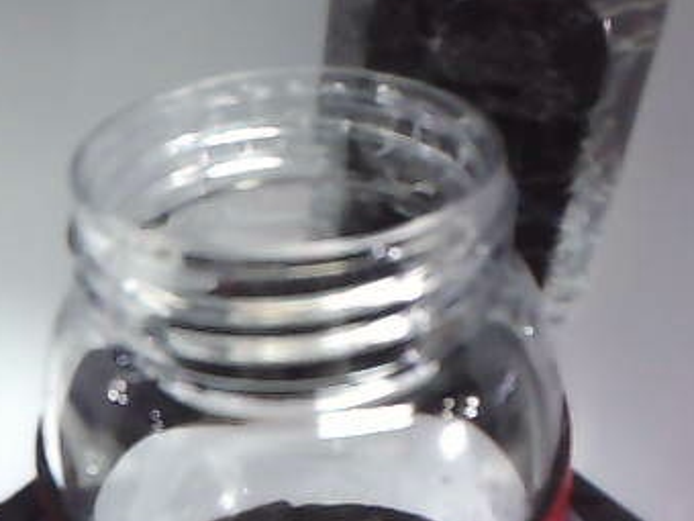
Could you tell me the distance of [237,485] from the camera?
0.093m

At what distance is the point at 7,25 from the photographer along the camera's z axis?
0.483ft

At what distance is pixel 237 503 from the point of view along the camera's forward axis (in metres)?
0.092

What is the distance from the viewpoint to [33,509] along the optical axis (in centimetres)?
9.9

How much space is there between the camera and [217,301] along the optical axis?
92mm

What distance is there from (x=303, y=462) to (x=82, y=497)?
0.076 feet

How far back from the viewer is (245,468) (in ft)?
0.306

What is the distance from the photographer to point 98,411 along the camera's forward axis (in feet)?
0.318

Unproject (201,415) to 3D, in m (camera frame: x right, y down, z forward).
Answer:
(-0.015, 0.016, 0.094)

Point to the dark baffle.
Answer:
[486,90]

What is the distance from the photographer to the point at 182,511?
0.092 m

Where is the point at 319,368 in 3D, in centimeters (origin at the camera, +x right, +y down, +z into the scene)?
(-0.3, 1.1, 9.4)
